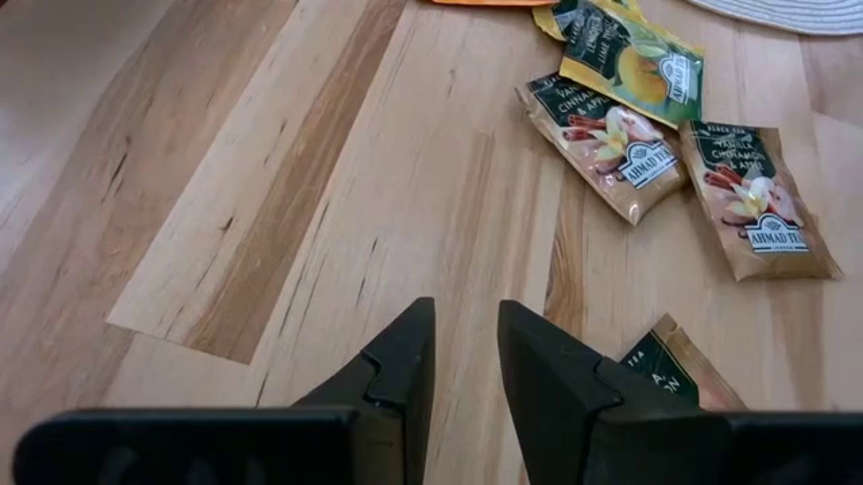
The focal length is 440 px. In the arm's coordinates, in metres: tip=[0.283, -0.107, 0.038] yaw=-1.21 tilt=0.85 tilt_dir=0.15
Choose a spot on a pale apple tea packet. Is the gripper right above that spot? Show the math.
Pale apple tea packet: pixel (622, 148)
Going straight down, the gripper lands at: (440, 356)
Offset right in the image ~ 0.076 m
Offset up in the image ~ 0.088 m
Image right, in the arm's axes = (cos(yaw), sin(yaw)) = (cos(-1.21), sin(-1.21)) = (0.353, -0.936)
Image up, in the arm's axes = (-sin(yaw), cos(yaw)) = (0.936, 0.353)
Move = offset right * image right + offset up * image up = 0.076 * (0.353, -0.936) + 0.088 * (0.936, 0.353) = (0.109, -0.040) m
Target = tip + move = (0.283, -0.107) + (0.109, -0.040) = (0.392, -0.147) m
Distance to move = sqrt(0.109**2 + (-0.040)**2) = 0.116 m
Lined up (within 0.02 m)? 0.116 >= 0.02, so no
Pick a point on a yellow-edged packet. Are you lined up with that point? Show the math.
Yellow-edged packet: pixel (556, 24)
Going straight down, the gripper lands at: (440, 356)
Offset right in the image ~ 0.056 m
Offset up in the image ~ 0.160 m
Image right, in the arm's axes = (cos(yaw), sin(yaw)) = (cos(-1.21), sin(-1.21)) = (0.353, -0.936)
Image up, in the arm's axes = (-sin(yaw), cos(yaw)) = (0.936, 0.353)
Move = offset right * image right + offset up * image up = 0.056 * (0.353, -0.936) + 0.160 * (0.936, 0.353) = (0.170, 0.004) m
Target = tip + move = (0.283, -0.107) + (0.170, 0.004) = (0.453, -0.103) m
Distance to move = sqrt(0.170**2 + 0.004**2) = 0.170 m
Lined up (within 0.02 m)? 0.170 >= 0.02, so no
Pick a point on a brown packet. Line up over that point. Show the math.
Brown packet: pixel (774, 247)
Going straight down, the gripper lands at: (440, 356)
Offset right in the image ~ 0.140 m
Offset up in the image ~ 0.048 m
Image right, in the arm's axes = (cos(yaw), sin(yaw)) = (cos(-1.21), sin(-1.21)) = (0.353, -0.936)
Image up, in the arm's axes = (-sin(yaw), cos(yaw)) = (0.936, 0.353)
Move = offset right * image right + offset up * image up = 0.140 * (0.353, -0.936) + 0.048 * (0.936, 0.353) = (0.094, -0.114) m
Target = tip + move = (0.283, -0.107) + (0.094, -0.114) = (0.377, -0.221) m
Distance to move = sqrt(0.094**2 + (-0.114)**2) = 0.148 m
Lined up to begin with (within 0.02 m)? 0.148 >= 0.02, so no
